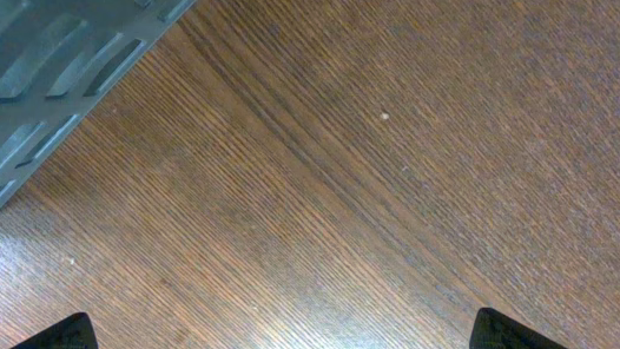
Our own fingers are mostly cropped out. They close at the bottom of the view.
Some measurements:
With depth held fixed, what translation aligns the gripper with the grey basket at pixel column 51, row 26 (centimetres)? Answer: Move 5.2 cm to the left and 6.9 cm up to align with the grey basket.
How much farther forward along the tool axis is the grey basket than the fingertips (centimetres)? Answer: 2.3 cm from the fingertips.
